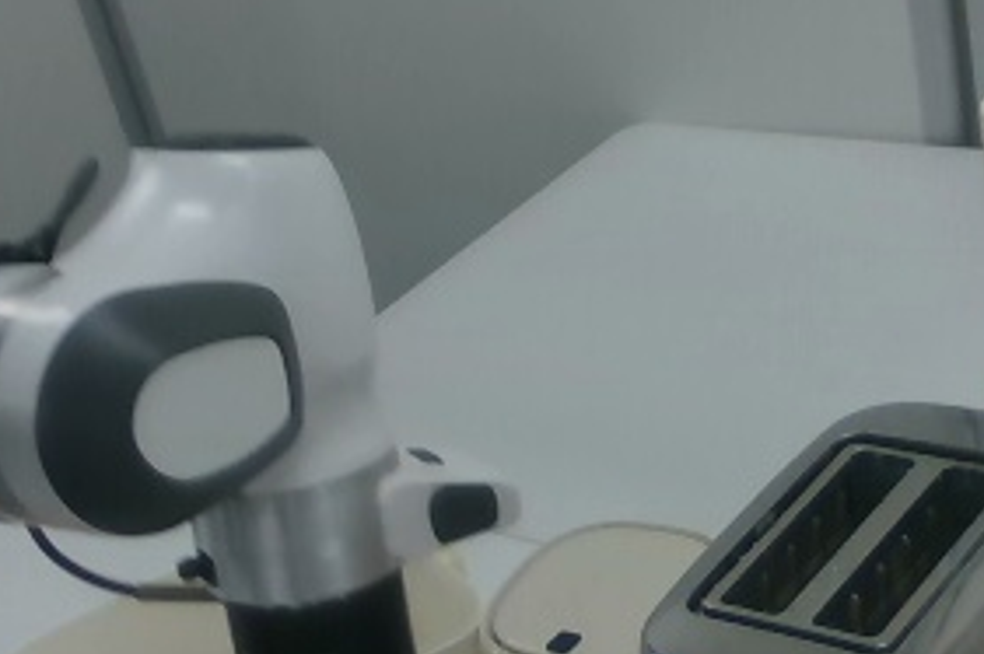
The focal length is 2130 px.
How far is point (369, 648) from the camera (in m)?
0.853
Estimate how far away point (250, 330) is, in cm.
75.5
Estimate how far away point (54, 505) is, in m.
0.737
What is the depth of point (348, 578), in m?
0.832
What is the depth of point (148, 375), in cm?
72.4
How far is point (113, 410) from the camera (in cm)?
72.1
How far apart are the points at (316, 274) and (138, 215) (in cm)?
7.0
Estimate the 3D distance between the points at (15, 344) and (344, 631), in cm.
18.5
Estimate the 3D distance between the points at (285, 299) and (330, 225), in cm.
3.6
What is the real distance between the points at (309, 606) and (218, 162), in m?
0.190
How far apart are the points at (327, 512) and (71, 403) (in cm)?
13.1
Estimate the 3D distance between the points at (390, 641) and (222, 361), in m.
0.163
